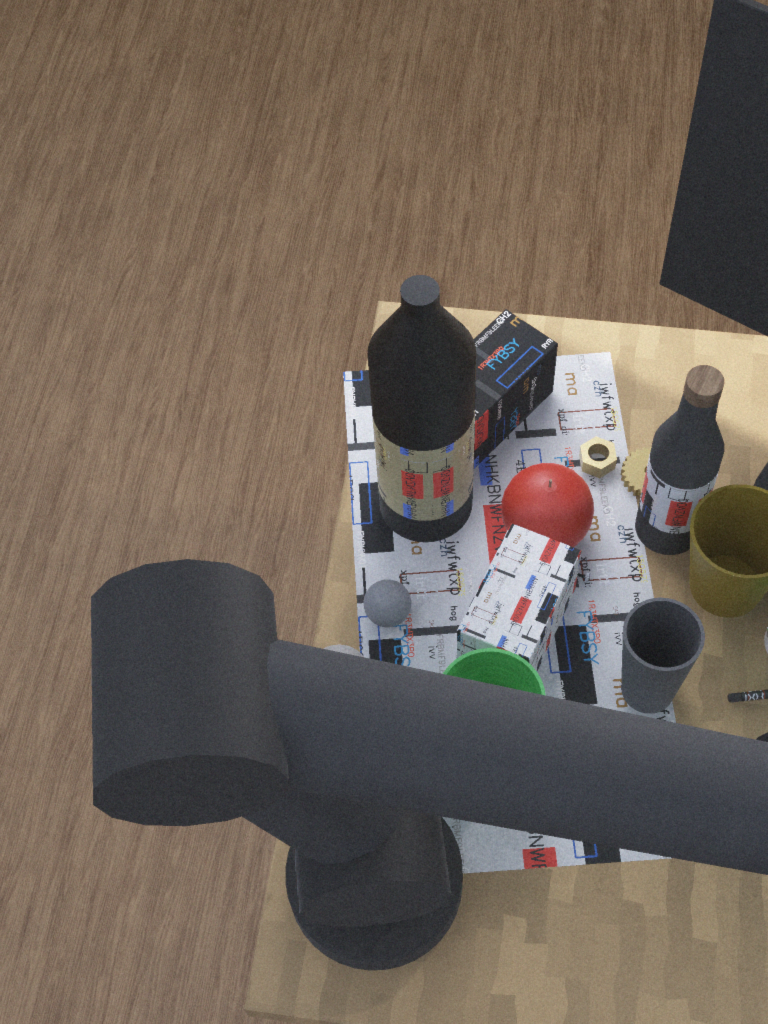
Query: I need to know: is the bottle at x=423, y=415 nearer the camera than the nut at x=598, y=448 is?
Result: Yes.
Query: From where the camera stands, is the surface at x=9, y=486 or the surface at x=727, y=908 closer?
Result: surface at x=727, y=908
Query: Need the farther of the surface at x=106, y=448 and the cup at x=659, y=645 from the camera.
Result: surface at x=106, y=448
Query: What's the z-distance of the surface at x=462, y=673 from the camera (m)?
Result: 1.20
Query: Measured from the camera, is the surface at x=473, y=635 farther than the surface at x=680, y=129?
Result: No.
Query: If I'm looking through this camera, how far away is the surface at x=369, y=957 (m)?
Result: 1.11
